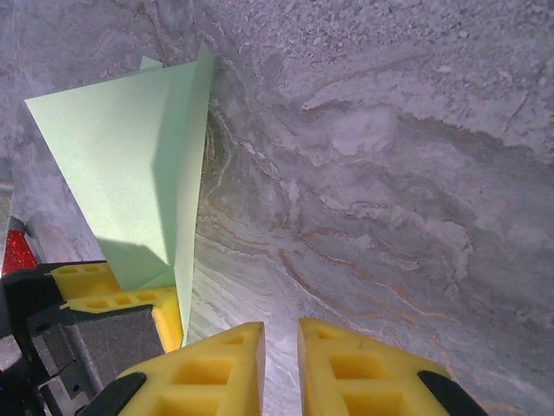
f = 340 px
> How far apart are the spot at pixel <450, 208> and the spot at pixel <431, 133> in real space, point to point? A rough figure will do.
23 millimeters
> distance from the spot at pixel <284, 46> to the spot at pixel <525, 101>? A rough figure will do.
87 millimeters
> What's farther from the viewpoint: the spot at pixel <402, 253> or the spot at pixel <284, 46>?
The spot at pixel <284, 46>
> Tell me the distance from the viewpoint to the spot at pixel <450, 208>. A rough figure will do.
99 millimeters
> The spot at pixel <525, 101> is it farther from camera than the spot at pixel <354, 256>? (Y/N)
N
> Guess how far the spot at pixel <523, 258> is from the lens. A rough figure will do.
88 millimeters
